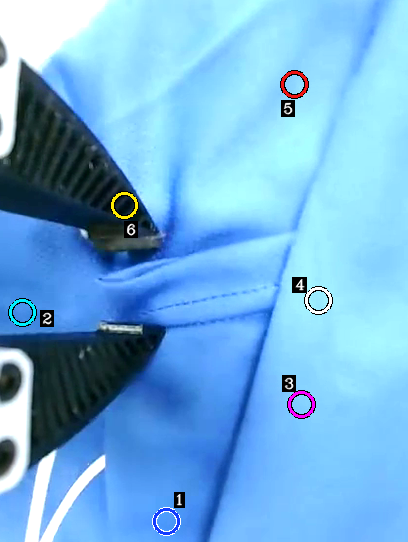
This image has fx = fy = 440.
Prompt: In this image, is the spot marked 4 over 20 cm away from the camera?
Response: No.

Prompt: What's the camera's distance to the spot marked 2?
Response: About 14.1 cm.

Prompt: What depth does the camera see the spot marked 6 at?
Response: About 11.3 cm.

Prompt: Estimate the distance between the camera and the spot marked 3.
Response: About 11.4 cm.

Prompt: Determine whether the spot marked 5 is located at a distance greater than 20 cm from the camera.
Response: No.

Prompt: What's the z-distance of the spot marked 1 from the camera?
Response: About 13.0 cm.

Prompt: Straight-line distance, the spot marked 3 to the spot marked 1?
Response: About 5.4 cm.

